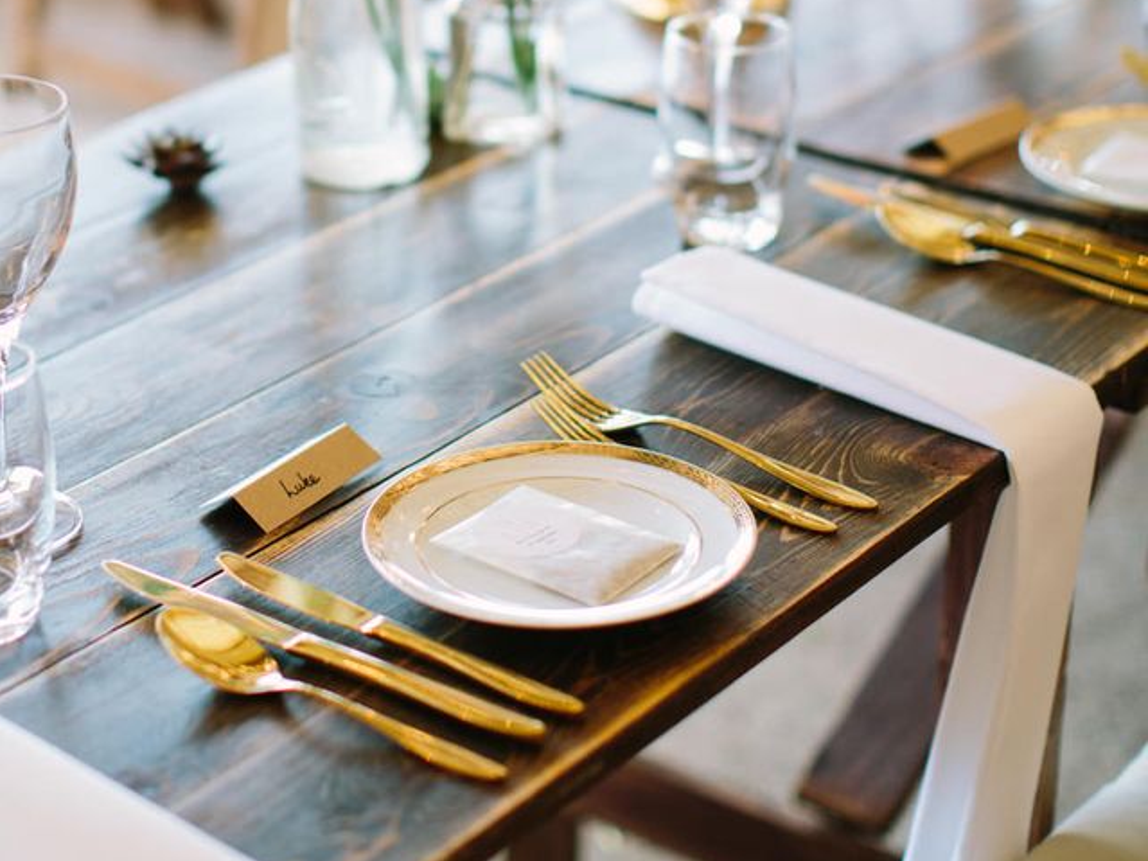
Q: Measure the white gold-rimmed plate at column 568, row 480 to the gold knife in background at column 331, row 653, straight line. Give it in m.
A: 0.18
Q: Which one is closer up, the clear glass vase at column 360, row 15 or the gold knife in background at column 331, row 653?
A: gold knife in background
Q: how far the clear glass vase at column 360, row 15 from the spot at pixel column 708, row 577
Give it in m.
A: 0.56
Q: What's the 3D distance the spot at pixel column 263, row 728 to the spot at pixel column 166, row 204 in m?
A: 0.58
